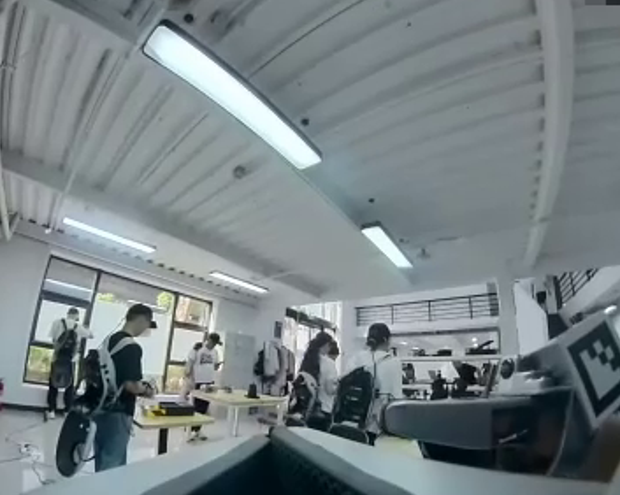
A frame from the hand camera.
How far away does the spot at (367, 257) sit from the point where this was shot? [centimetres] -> 370.5
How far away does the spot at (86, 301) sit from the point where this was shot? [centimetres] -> 324.4
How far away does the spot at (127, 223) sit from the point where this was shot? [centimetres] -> 290.7
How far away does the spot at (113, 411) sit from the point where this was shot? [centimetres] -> 112.6
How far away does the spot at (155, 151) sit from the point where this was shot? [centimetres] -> 194.8
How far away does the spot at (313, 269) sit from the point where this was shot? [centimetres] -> 422.9
